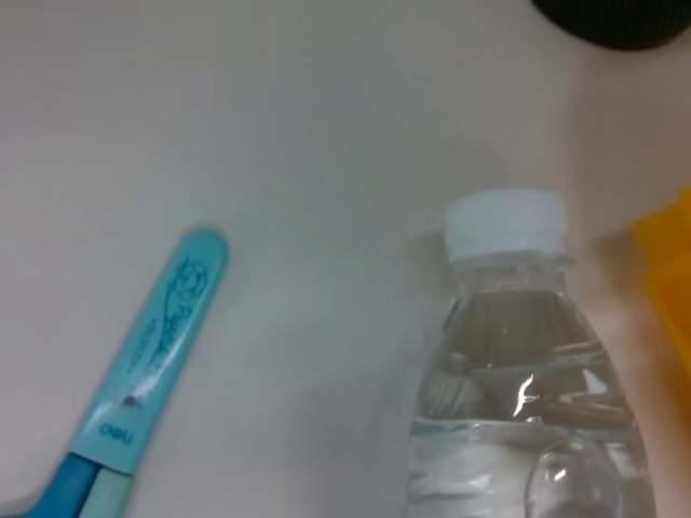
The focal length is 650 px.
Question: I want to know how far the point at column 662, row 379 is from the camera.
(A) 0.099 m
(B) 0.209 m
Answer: (B) 0.209 m

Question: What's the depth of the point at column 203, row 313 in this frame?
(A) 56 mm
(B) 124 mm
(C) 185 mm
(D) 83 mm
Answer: (C) 185 mm

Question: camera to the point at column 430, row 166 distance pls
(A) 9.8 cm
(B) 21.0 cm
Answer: (B) 21.0 cm

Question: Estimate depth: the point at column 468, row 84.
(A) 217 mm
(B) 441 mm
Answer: (A) 217 mm

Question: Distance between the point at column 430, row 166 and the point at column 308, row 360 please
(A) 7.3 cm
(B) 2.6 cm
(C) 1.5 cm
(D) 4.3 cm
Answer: (A) 7.3 cm

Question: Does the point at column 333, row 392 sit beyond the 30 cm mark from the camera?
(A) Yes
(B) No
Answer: (B) No

